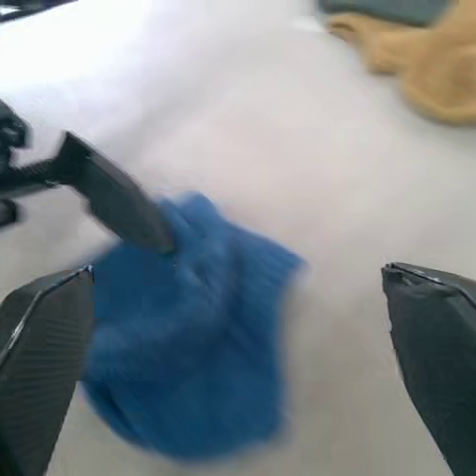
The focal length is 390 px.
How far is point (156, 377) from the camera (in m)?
0.14
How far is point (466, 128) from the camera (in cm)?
20.7
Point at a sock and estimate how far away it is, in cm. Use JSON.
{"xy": [186, 347], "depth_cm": 14.4}
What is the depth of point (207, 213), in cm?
17.5
